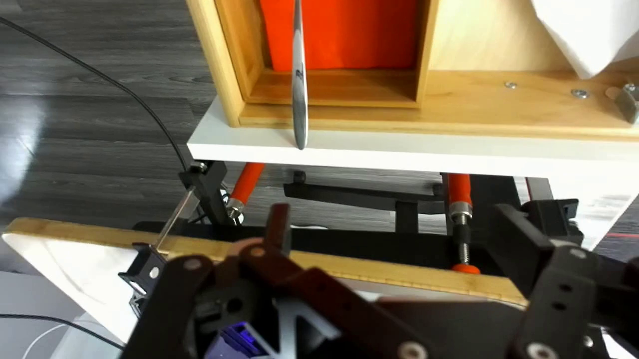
So how far away from us is the fork at pixel (299, 89) in this picture?
A) 0.259 meters
B) 0.138 meters
A
Which is closest to the camera between the surface at (91, 127) and the box at pixel (350, 88)?
A) the surface at (91, 127)
B) the box at pixel (350, 88)
B
In this picture, how far from the camera is the surface at (167, 64)?
A) 1.269 meters
B) 2.573 meters
C) 0.626 meters
A
How far away from the viewer does the surface at (278, 180) sit?
A) 7.643 meters
B) 0.732 meters
C) 1.600 meters
D) 3.497 meters
C
What's the as-the-crow-flies distance from the fork at pixel (299, 89) to the drawer at pixel (426, 118)?
A) 0.106 meters
B) 0.058 meters
A
How far is the drawer at pixel (426, 118) from where the picture was taken?
A) 0.293 meters
B) 0.580 meters
C) 0.148 meters
A
The surface at (463, 169) vs the surface at (151, 140): is the first one farther from the camera?
A) No
B) Yes
A
